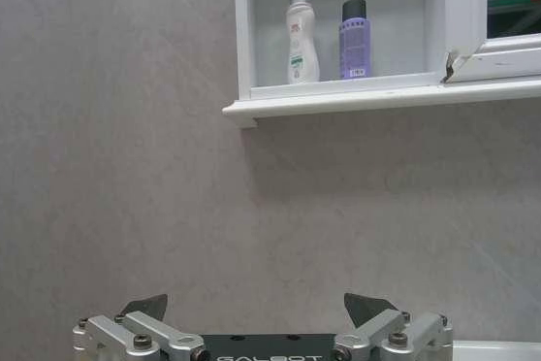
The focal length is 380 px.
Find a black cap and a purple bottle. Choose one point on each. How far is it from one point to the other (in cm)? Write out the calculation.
Black cap: pixel (355, 9), depth ≈ 55.2 cm
Purple bottle: pixel (355, 31), depth ≈ 55.0 cm
Difference across the image ≈ 3.4 cm
Depth difference = 55.2 - 55.0 = 0.2 cm
Total distance = √(difference across the image² + depth difference²) = √(3.4² + 0.2²) = 3.4 cm
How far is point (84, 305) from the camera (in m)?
0.761
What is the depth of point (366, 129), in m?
0.626
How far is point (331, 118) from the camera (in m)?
0.637
